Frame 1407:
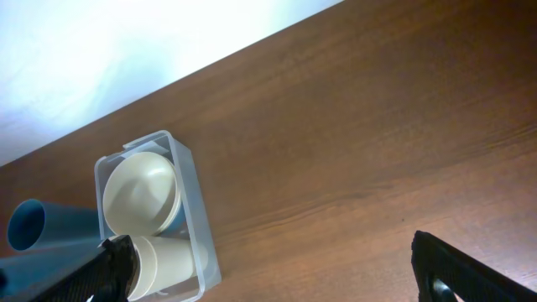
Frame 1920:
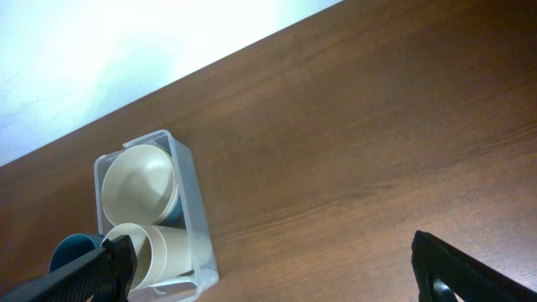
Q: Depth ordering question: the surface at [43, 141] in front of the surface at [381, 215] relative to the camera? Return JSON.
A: {"estimate": false}
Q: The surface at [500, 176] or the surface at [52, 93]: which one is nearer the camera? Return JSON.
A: {"estimate": "surface at [500, 176]"}
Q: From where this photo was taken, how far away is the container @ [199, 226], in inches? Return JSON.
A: {"estimate_in": 20.1}
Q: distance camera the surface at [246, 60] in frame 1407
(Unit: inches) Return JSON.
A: {"estimate_in": 25.4}
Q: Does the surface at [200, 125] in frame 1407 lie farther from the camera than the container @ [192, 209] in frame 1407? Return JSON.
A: {"estimate": true}
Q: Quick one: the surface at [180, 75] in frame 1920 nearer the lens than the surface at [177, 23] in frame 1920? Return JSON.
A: {"estimate": false}
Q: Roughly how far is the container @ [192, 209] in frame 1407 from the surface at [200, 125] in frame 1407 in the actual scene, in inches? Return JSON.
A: {"estimate_in": 8.4}
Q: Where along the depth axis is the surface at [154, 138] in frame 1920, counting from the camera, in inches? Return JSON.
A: {"estimate_in": 21.3}
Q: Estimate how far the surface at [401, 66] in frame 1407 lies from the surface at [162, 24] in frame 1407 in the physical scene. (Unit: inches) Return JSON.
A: {"estimate_in": 19.0}
